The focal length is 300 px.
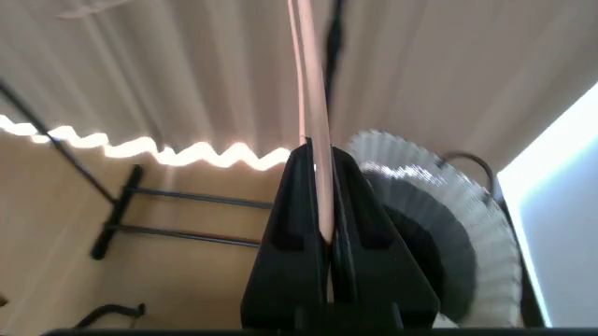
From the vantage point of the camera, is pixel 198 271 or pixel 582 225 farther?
pixel 198 271

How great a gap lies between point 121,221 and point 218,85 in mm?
610

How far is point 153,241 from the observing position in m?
1.060

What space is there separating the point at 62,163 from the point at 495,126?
1627 millimetres

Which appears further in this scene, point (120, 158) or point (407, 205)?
point (120, 158)

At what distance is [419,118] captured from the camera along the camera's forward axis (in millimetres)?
1124

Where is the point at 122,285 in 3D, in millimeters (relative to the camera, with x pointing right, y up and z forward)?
(-565, -374, 984)

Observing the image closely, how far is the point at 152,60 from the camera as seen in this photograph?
0.883m

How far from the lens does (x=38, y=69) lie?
923 mm

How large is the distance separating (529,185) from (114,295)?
1381 millimetres

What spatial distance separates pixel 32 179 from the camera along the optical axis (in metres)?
1.173

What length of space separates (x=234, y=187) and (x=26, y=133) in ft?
2.767

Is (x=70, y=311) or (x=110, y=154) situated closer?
(x=70, y=311)

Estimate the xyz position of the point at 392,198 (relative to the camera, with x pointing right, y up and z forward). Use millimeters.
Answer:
(301, -90, 958)

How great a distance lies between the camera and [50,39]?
0.810 metres

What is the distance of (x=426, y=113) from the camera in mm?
1104

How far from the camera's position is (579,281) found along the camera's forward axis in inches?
31.48

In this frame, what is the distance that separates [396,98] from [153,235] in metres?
0.972

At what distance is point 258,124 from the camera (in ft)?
3.750

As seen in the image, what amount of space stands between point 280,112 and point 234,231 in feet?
1.489

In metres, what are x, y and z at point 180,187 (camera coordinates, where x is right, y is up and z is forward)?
(-0.445, -0.067, 1.172)
